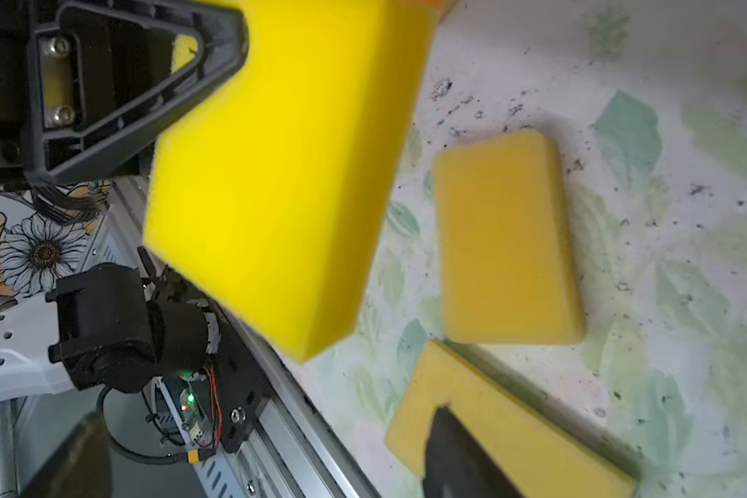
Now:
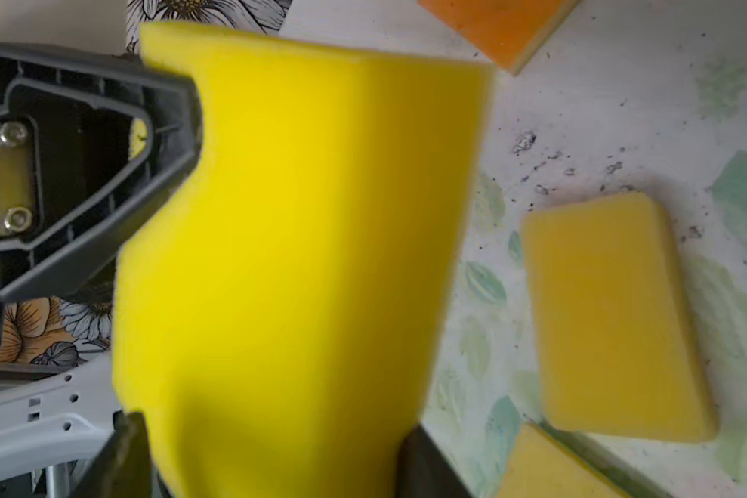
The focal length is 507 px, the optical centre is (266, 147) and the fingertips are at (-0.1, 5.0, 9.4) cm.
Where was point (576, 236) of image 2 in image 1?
[481, 170]
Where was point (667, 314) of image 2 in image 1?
[549, 235]
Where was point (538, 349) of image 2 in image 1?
[443, 274]
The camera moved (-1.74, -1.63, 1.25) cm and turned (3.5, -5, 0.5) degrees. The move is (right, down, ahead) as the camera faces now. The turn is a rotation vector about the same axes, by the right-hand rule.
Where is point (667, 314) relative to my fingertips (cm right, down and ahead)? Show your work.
In image 1: (549, 235)
Lens distortion: small
With the camera's turn undone = (549, 235) rotated by (-3.5, 5, -0.5) degrees = (615, 270)
Parallax in x = 615 - 667 = -52 px
Pixels from centre = 615 - 266 = 349 px
Depth = (focal length * move right - pixels from centre * move ahead) / parallax = (507 * (-1.74) - 349 * 1.25) / (-52) = (-882.18 - 436.25) / (-52) = -1318.43 / (-52) = 25.4 cm
Right of the camera ≈ 20.2 cm
Down from the camera ≈ 7.8 cm
From the fingertips = (right, down, depth) - fingertips = (20.2, 7.8, 25.4) - (-0.1, 5.0, 9.4) = (20.3, 2.8, 16.0) cm
Is that point where the fingertips would close? no
